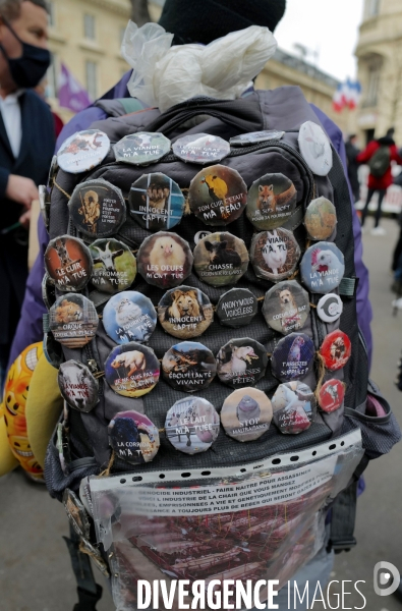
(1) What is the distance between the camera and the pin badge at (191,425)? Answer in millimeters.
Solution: 592 mm
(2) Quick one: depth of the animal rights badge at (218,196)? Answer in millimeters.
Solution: 577 mm
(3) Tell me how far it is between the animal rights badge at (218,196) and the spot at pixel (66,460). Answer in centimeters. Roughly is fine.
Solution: 33 cm
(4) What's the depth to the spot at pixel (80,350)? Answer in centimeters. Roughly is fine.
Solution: 60 cm
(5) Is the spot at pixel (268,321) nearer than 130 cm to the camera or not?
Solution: yes
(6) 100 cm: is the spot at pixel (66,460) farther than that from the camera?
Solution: no
